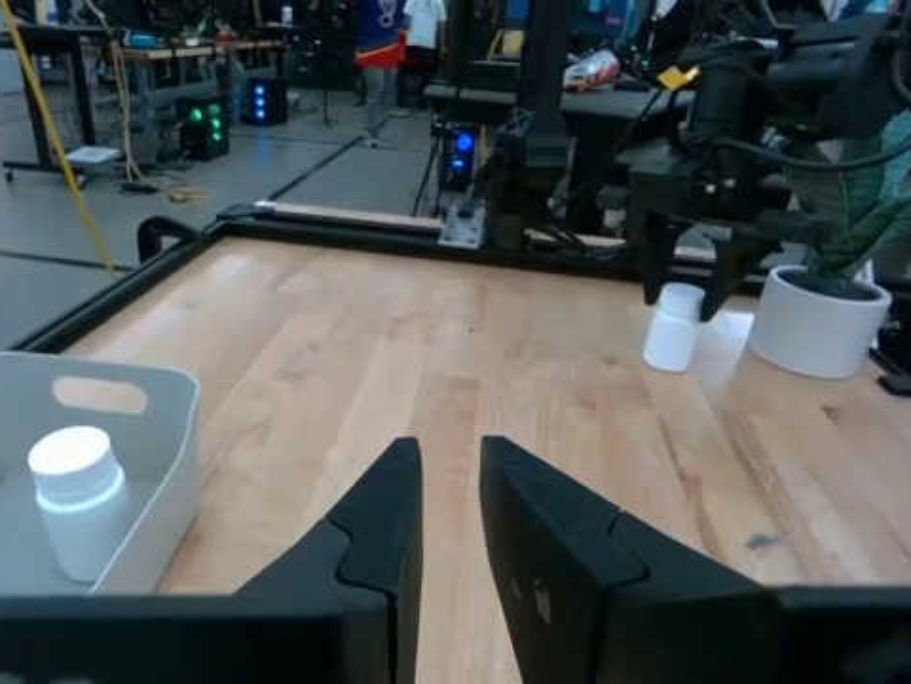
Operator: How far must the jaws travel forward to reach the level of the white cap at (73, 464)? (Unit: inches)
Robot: 5.9 in
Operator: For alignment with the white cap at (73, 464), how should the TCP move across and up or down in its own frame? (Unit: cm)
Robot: left: 15.6 cm, then down: 9.1 cm
